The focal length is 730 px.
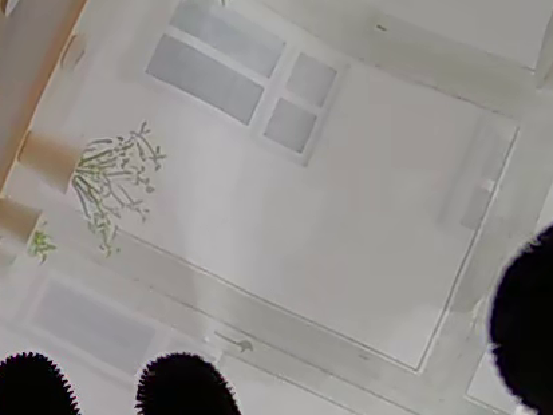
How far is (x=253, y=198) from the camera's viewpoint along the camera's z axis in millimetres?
607

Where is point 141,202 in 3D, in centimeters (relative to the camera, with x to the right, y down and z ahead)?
(-10.8, -0.4, 58.0)

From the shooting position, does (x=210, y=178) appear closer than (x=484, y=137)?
Yes

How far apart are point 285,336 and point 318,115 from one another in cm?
18.3

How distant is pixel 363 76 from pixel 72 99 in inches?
9.54

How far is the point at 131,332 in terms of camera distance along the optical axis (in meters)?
0.573

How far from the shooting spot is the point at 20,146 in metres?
0.571

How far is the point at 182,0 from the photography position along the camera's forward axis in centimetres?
60.4

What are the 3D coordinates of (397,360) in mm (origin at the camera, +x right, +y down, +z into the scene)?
(89, 122, 620)

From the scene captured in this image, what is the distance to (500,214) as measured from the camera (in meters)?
0.659

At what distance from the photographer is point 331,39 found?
648 mm

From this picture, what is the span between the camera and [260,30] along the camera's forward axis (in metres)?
0.626

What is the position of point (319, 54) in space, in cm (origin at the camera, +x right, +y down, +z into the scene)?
(3.0, -12.7, 64.3)

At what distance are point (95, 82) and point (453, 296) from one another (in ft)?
1.093

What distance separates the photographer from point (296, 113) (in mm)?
630

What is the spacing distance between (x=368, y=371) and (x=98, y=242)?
23.6cm

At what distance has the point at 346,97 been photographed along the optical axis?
0.646 m

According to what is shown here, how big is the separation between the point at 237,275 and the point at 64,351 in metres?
0.151

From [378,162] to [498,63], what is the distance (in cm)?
13.3
